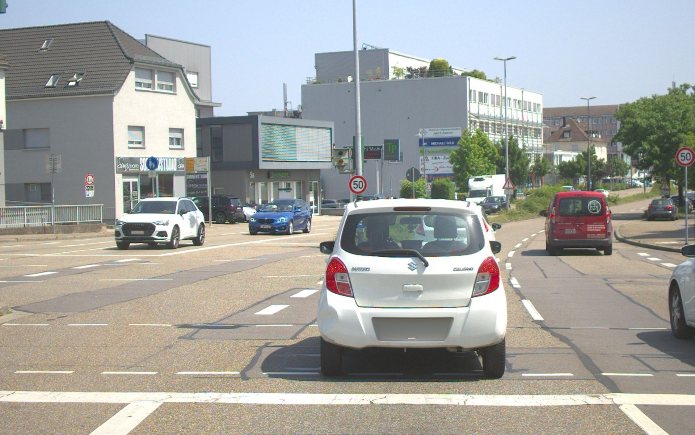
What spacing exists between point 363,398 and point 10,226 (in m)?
44.5

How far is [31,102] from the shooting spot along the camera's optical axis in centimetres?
7428

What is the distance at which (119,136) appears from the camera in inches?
2839

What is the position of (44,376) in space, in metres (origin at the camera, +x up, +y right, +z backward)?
(-1.41, -2.63, -10.84)

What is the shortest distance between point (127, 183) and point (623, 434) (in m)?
65.5

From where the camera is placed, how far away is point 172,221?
124ft

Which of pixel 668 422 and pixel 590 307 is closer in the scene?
pixel 668 422

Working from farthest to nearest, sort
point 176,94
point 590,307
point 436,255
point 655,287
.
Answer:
point 176,94 → point 655,287 → point 590,307 → point 436,255

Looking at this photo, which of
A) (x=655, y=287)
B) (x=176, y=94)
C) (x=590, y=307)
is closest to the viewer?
(x=590, y=307)

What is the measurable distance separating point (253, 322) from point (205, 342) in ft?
7.33

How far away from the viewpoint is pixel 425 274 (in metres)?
9.98

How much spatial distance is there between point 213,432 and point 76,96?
220ft

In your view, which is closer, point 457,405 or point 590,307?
point 457,405

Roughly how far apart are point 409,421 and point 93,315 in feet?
27.8

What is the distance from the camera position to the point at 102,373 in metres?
11.0

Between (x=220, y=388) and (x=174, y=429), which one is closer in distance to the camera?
(x=174, y=429)

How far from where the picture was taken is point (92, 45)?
76540 mm

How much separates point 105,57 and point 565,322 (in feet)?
205

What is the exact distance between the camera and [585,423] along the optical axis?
28.1 feet

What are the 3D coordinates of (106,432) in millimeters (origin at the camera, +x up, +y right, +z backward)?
(-1441, -1578, -8209)

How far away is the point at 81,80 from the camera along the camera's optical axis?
73.7m

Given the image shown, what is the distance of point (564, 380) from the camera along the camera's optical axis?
10.7m

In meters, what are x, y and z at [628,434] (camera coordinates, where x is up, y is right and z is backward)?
(-1.43, 1.85, -8.09)
